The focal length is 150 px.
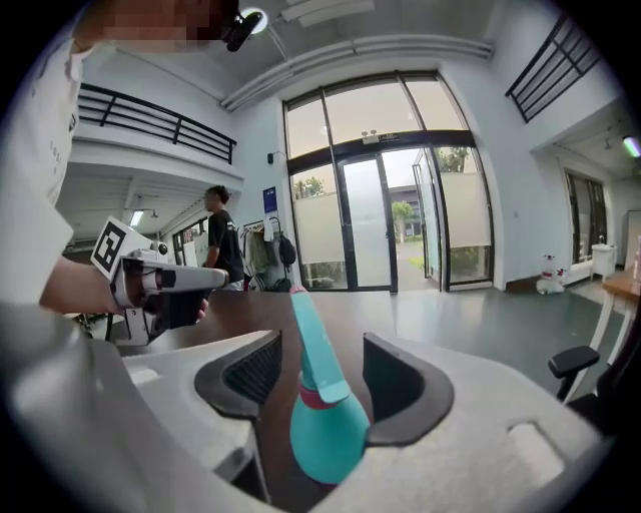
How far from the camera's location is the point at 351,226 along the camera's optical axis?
2471 mm

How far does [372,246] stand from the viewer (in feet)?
7.96

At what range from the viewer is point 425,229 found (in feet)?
8.26

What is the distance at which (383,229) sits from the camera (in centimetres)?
232.9

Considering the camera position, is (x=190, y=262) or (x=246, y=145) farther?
(x=190, y=262)

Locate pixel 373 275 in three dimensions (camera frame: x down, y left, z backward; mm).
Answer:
(269, -854, -2487)

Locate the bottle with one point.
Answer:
(326, 426)

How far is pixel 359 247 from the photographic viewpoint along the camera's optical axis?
2.49 meters

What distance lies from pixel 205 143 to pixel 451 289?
5060 millimetres

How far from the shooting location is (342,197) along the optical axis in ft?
7.93

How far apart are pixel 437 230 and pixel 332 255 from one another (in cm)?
178.9

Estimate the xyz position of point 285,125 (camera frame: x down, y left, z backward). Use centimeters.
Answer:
(-277.0, 76.0, -250.6)

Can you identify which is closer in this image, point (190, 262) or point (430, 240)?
point (430, 240)

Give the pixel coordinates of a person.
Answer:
(222, 251)

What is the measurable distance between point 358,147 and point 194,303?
2.88m

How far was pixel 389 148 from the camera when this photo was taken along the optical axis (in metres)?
2.03

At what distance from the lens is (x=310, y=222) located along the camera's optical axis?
270.4 centimetres

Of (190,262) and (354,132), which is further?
(190,262)

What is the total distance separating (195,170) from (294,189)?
1.75 meters
